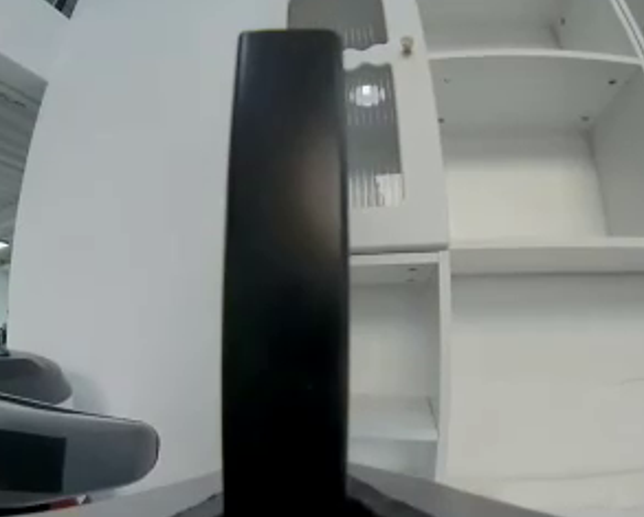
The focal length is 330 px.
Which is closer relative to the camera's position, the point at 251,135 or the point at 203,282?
the point at 251,135

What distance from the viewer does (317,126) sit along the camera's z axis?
0.219ft

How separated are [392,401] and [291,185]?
0.612 meters

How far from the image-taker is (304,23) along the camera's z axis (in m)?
0.574

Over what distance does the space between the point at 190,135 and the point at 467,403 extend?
1.041 metres

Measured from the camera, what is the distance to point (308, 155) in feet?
0.214

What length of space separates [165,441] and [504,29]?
1.432 meters

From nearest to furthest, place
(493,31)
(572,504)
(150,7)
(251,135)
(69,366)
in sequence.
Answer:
(251,135) → (572,504) → (493,31) → (69,366) → (150,7)

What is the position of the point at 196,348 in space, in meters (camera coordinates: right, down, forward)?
(-0.329, 0.232, 0.811)

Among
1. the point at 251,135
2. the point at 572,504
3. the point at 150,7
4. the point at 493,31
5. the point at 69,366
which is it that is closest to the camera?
the point at 251,135

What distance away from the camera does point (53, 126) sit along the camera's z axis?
122.2 cm

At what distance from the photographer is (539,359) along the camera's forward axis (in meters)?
0.599

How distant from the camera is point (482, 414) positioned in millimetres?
605

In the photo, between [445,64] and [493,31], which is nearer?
[445,64]

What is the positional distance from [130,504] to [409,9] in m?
0.709

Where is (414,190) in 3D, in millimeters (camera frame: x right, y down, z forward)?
(129, -96, 458)

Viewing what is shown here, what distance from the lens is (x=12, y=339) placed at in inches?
40.87

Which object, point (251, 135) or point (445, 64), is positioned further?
point (445, 64)

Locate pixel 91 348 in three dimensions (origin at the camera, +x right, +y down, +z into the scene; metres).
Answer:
(-0.742, 0.276, 0.904)

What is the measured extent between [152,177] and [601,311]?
4.064ft

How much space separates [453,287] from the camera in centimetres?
67.7

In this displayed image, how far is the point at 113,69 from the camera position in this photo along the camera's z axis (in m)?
1.175

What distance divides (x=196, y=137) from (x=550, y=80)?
0.908 meters
